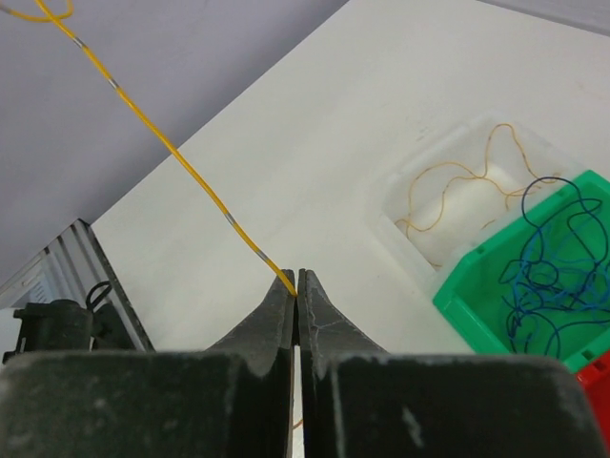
Ranking the surface at (579, 123) and the surface at (328, 125) by distance from the camera, which comes out farther? the surface at (328, 125)
does the camera sit more than 360 mm from the surface at (82, 191) yep
Tell me the distance from the viewpoint to the surface at (384, 24). Report lengths in millimeters. around 695 mm
